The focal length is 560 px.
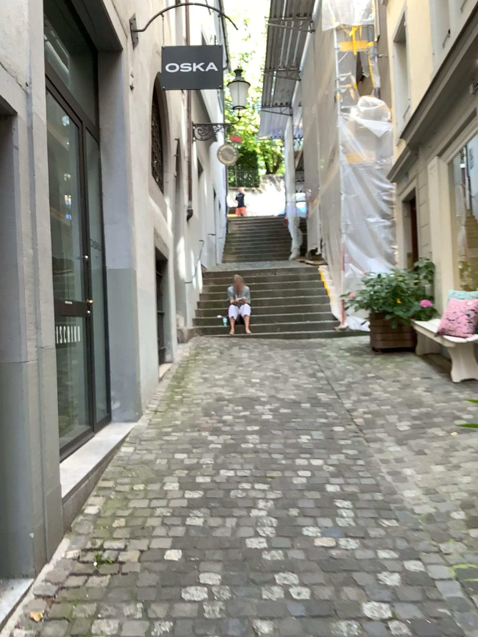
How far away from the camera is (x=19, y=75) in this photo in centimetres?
235

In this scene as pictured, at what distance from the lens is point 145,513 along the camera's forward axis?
9.54 ft

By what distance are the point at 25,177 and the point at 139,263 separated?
2.49 m

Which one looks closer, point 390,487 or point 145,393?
point 390,487

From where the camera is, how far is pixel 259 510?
2.92 meters

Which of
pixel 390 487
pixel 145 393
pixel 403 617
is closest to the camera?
pixel 403 617

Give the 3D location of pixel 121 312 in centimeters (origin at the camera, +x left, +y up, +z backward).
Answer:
(99, 5, -474)

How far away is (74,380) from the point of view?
4.16 meters

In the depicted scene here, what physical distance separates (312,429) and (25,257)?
8.72 feet

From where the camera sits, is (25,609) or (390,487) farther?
(390,487)

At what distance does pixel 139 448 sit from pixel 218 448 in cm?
55

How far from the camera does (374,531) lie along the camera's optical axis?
2.70 m

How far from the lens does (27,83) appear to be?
95.7 inches

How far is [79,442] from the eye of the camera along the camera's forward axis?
3742mm

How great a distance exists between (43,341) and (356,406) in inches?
123

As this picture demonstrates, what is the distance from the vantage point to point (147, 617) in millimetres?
2042

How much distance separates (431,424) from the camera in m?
4.22

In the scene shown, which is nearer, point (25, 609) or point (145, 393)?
point (25, 609)

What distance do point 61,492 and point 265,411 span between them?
7.90 ft

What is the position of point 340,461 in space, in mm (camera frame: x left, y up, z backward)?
(-655, -920, -3616)

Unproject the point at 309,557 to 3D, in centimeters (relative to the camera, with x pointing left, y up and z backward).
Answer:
(-31, -105, -246)

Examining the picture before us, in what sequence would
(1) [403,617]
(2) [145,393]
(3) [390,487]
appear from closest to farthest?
1. (1) [403,617]
2. (3) [390,487]
3. (2) [145,393]

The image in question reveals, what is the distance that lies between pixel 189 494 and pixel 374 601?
49.8 inches
